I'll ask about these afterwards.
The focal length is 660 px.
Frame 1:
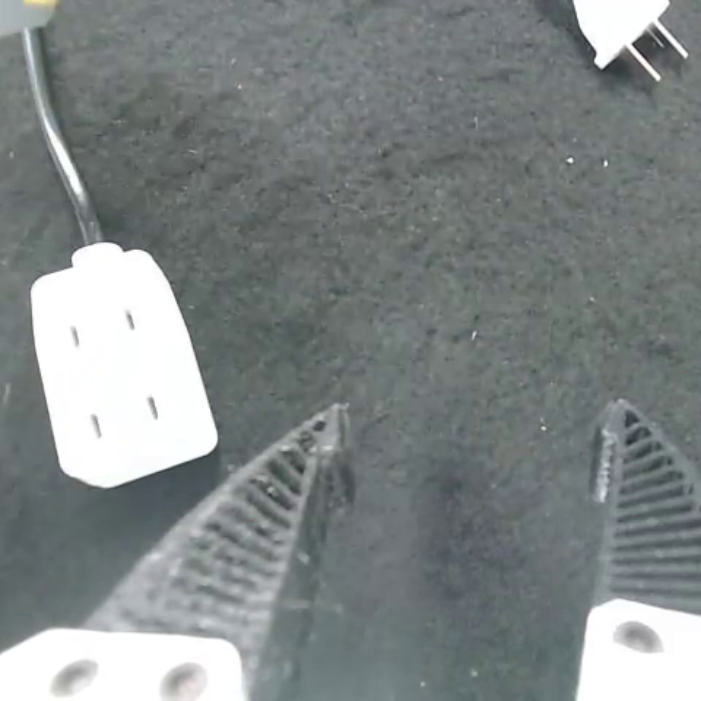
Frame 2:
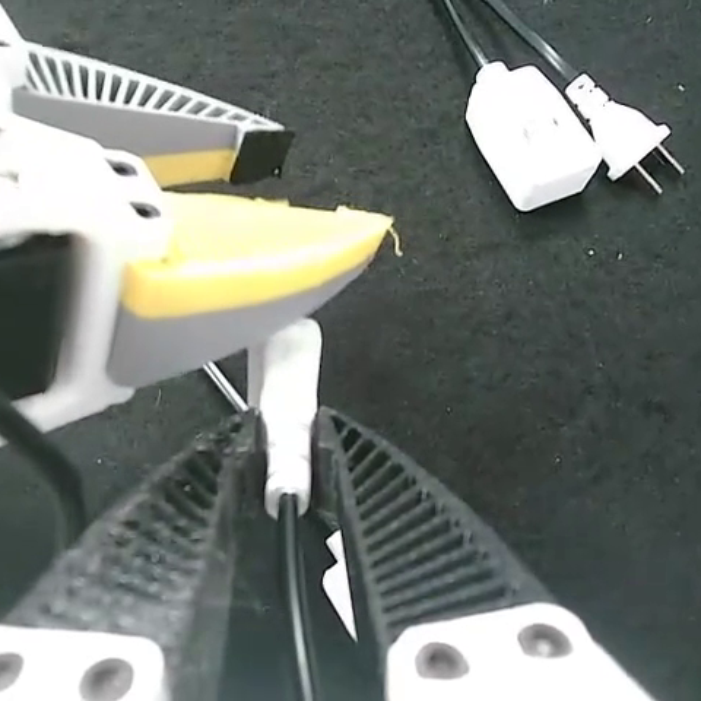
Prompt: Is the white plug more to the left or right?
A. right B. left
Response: A

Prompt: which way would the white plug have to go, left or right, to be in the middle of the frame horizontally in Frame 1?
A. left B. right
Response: A

